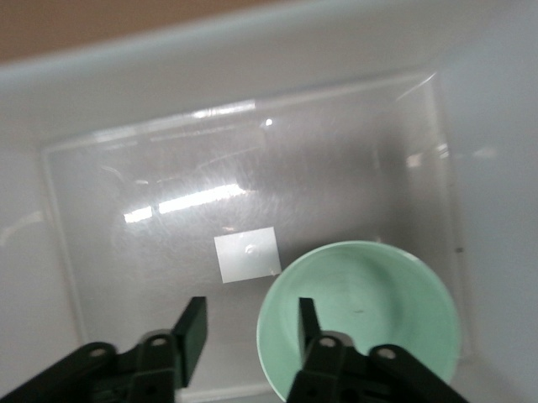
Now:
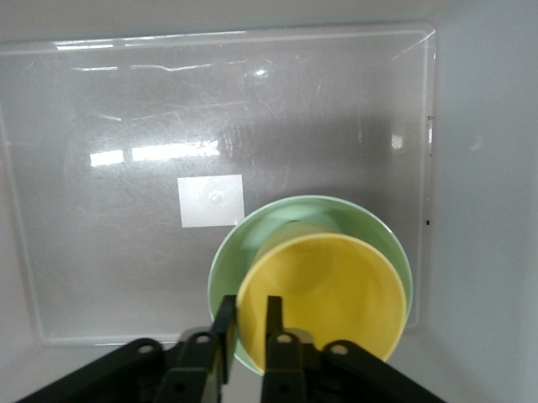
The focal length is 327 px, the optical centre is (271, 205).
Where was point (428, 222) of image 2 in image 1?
[460, 250]
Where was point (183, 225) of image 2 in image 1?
[224, 281]
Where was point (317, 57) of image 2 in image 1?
[328, 110]
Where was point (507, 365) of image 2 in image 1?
out of view
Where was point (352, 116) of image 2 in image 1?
[369, 158]
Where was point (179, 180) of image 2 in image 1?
[216, 239]
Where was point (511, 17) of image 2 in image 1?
[504, 57]
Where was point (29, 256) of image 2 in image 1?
[84, 326]
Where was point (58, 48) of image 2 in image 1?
[99, 137]
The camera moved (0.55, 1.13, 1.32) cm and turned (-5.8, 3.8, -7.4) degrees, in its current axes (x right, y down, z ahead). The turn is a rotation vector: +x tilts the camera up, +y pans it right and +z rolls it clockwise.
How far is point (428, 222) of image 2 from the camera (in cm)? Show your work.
Match in image 1: (460, 250)
Lens distortion: small
Without the rotation = (460, 250) rotated by (5.8, -3.8, 7.4) degrees = (425, 237)
Parallax in y = 237 - 222 = 15 px
Pixels from centre = 237 - 205 = 32 px
Depth = (focal length * move down - pixels from centre * move ahead) / parallax = (327 * 1.13 - 32 * 1.32) / 15 = (369.51 - 42.24) / 15 = 327.27 / 15 = 21.8 cm
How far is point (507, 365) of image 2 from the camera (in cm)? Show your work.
Match in image 1: out of view, so can't triangulate
Estimated depth ≈ 16.9 cm
